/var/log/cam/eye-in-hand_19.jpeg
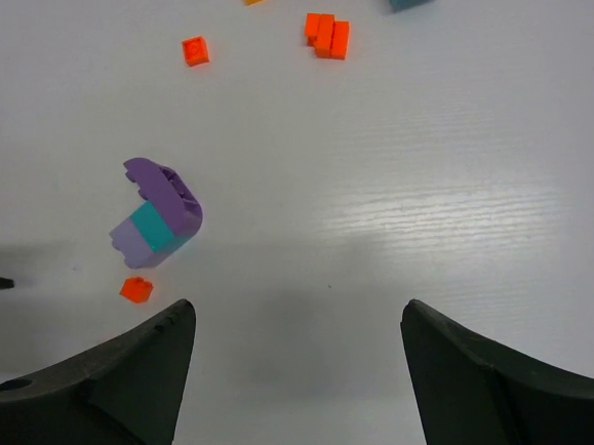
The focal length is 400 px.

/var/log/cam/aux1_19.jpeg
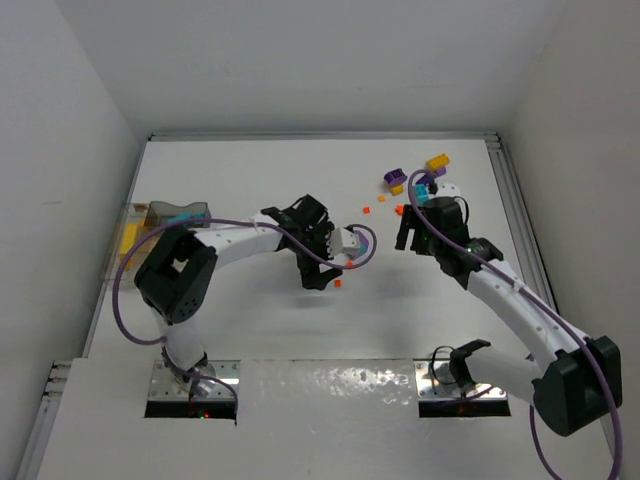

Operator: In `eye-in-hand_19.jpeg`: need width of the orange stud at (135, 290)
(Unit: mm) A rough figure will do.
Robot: ~21 mm
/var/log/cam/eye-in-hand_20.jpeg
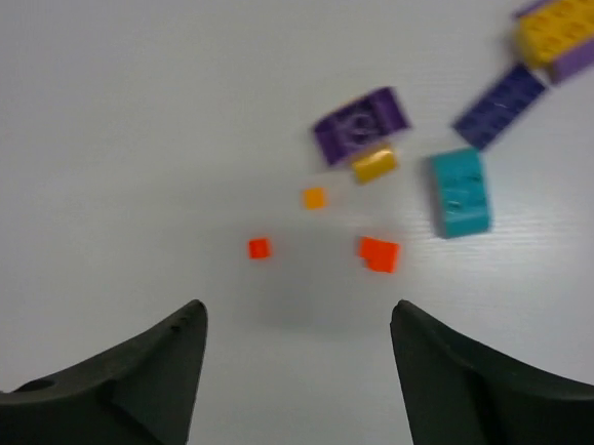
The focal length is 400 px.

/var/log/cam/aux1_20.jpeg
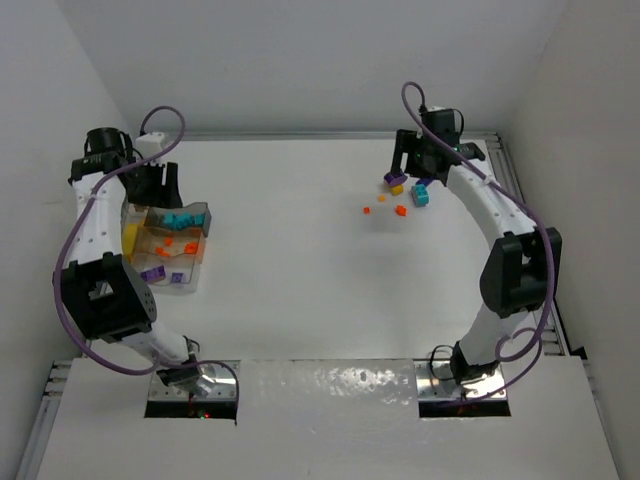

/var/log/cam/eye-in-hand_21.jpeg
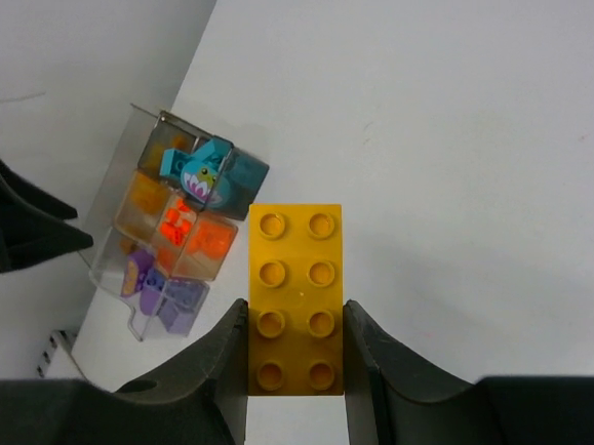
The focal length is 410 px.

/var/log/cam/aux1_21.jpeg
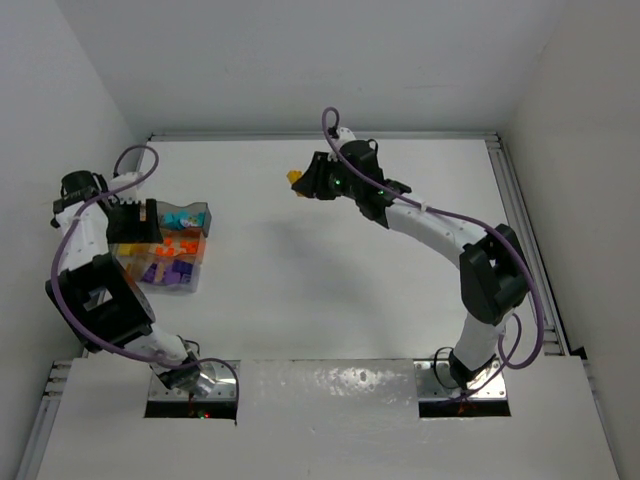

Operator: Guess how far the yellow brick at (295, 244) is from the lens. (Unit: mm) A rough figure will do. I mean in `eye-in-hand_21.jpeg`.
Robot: ~135 mm
